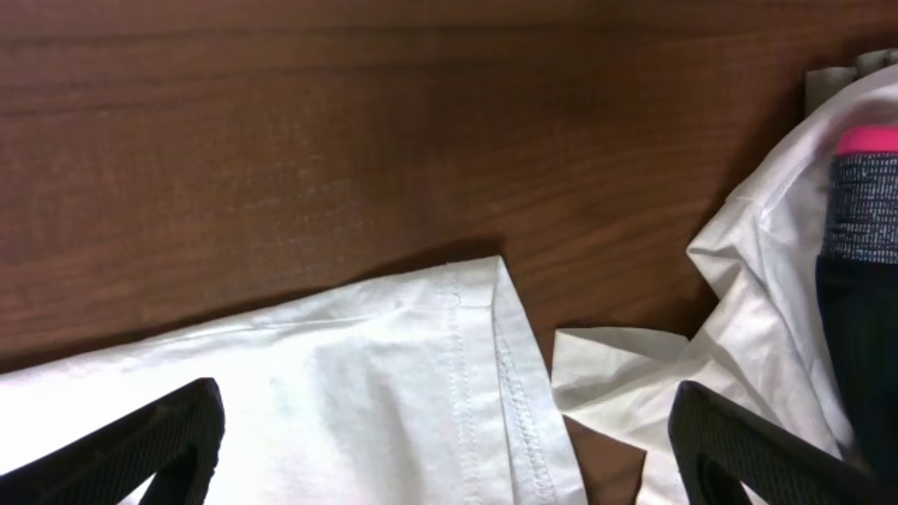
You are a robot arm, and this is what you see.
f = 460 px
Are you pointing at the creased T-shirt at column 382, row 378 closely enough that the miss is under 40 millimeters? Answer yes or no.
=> no
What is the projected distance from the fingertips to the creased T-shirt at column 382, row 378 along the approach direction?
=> 79 millimeters
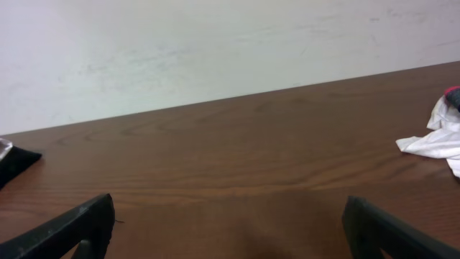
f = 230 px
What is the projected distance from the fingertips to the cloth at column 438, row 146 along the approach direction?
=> 199 millimeters
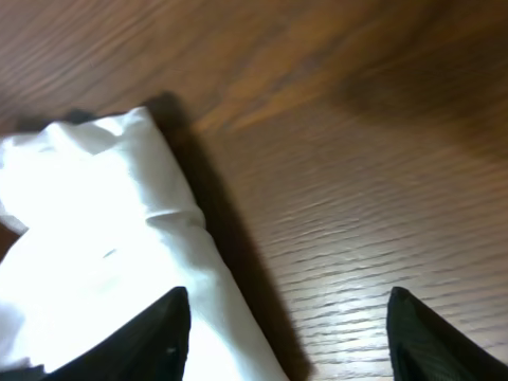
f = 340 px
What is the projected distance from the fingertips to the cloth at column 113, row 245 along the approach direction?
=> 106 millimeters
